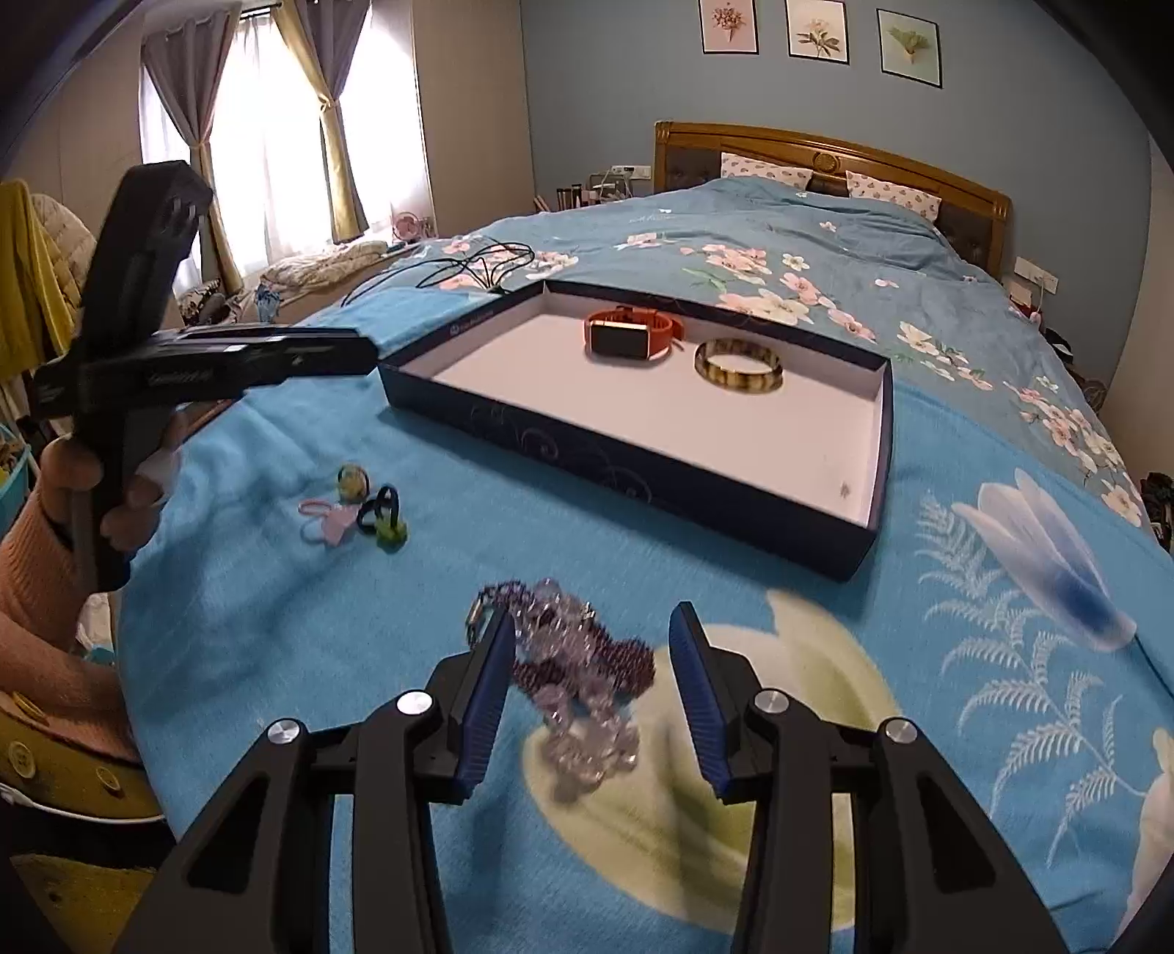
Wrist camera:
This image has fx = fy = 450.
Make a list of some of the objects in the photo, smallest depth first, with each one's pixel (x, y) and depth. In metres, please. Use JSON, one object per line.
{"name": "beaded crystal bracelet", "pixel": [579, 677], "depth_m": 0.140}
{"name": "hair tie", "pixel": [378, 516], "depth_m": 0.197}
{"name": "hair tie", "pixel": [336, 521], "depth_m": 0.204}
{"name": "shallow dark blue box", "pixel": [806, 486], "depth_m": 0.207}
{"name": "hair tie", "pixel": [352, 481], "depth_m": 0.214}
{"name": "tortoiseshell bangle", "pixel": [771, 380], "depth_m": 0.269}
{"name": "orange smart watch", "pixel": [628, 332], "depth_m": 0.289}
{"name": "floral pillow", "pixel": [859, 186], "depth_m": 1.284}
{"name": "floral pillow", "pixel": [732, 165], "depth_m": 1.565}

